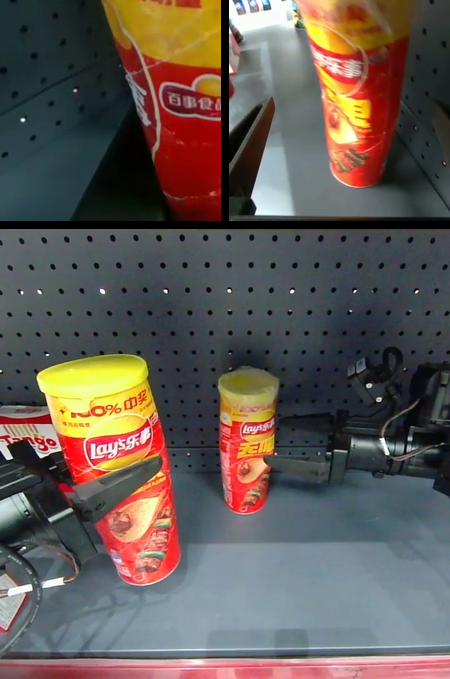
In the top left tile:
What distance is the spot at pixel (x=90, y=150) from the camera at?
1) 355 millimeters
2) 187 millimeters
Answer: 1) 355 millimeters
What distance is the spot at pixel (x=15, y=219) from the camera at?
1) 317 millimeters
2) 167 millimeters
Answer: 1) 317 millimeters
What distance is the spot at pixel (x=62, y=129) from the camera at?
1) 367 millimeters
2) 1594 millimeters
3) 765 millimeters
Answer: 1) 367 millimeters
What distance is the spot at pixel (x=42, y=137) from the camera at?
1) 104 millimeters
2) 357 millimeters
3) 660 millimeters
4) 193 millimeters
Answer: 2) 357 millimeters
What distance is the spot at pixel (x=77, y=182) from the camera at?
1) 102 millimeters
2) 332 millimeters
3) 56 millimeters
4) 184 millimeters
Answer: 2) 332 millimeters
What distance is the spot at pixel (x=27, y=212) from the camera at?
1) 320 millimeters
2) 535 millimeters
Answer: 1) 320 millimeters
